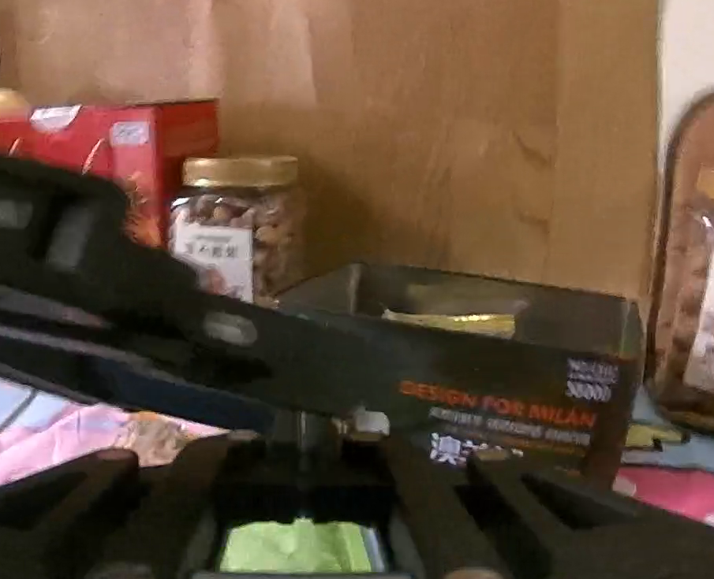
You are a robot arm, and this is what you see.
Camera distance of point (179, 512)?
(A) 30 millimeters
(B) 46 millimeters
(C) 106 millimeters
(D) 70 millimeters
D
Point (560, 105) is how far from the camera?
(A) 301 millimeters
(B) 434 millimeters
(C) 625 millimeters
B
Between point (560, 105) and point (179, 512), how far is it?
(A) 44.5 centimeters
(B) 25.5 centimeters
A
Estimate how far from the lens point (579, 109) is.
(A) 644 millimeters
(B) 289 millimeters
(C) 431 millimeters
C
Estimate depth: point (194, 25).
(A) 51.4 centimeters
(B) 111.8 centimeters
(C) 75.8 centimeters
A
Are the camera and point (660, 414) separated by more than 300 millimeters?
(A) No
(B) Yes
B
